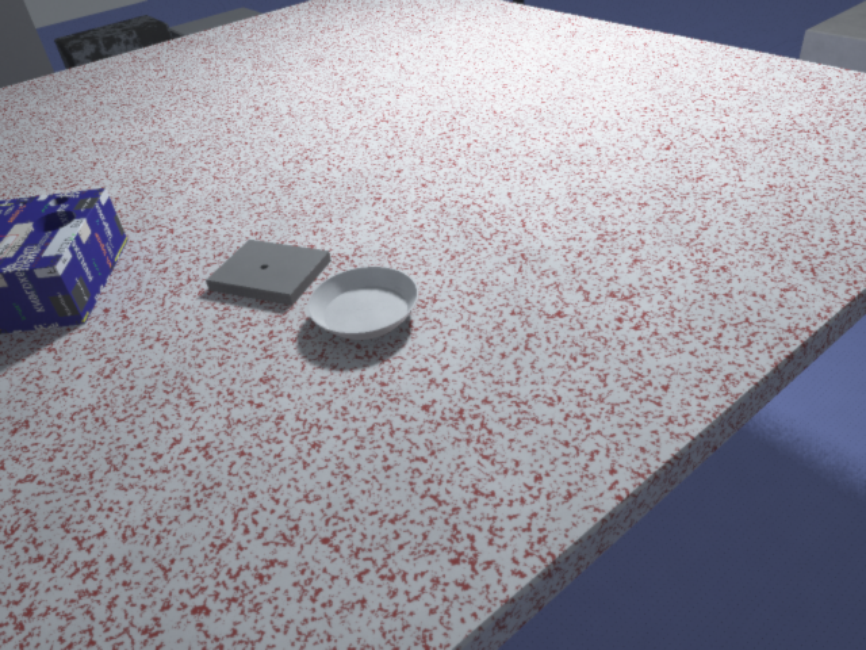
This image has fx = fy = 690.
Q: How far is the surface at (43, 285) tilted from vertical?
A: ~0°.
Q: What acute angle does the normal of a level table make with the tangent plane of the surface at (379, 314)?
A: ~90°.
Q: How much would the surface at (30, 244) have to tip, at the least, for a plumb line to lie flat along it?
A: ~90°.
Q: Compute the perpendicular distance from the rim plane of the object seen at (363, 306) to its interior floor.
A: ~0.4 inches.
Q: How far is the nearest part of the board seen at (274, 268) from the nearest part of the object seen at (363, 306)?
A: ~0.8 inches.
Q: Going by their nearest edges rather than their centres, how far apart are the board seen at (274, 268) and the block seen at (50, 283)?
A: ~3.3 inches.
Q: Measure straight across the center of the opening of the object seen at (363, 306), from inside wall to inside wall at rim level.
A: ~2.8 inches.
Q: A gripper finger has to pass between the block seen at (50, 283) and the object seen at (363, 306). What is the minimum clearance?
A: ~6.5 inches.
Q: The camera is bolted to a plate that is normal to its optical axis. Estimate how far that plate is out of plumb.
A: ~38°.
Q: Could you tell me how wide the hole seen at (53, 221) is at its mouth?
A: ~1.2 inches.
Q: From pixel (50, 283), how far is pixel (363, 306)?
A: ~8.4 inches.
